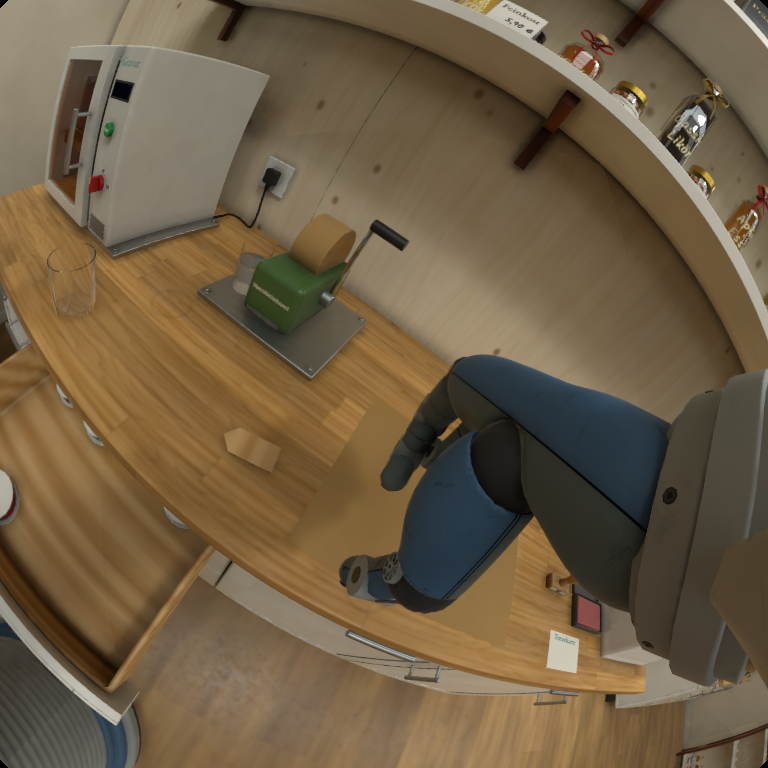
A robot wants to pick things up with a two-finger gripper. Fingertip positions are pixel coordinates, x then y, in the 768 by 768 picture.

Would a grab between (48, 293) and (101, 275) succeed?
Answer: Yes

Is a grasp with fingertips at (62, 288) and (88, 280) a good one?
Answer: No

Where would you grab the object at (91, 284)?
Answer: [[46, 292], [98, 281]]

